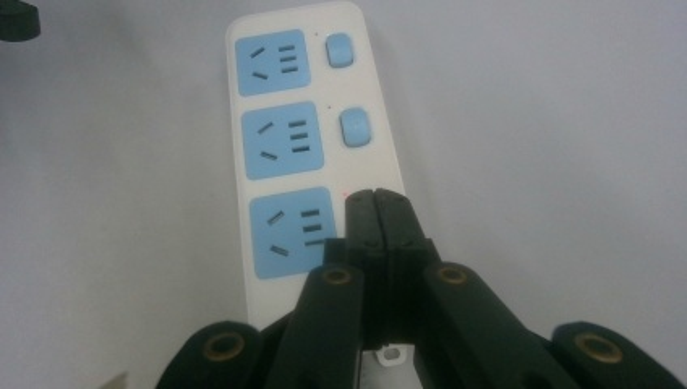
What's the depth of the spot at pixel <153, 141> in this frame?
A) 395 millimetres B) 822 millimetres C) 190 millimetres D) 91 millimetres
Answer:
C
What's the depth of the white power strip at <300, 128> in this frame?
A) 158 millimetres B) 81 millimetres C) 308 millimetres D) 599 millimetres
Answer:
A
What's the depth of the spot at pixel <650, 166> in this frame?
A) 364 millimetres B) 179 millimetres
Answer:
B
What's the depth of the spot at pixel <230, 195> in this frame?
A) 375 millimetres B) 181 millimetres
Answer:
B
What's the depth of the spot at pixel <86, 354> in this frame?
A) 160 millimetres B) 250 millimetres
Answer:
A
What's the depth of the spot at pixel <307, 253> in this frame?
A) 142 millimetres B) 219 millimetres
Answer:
A
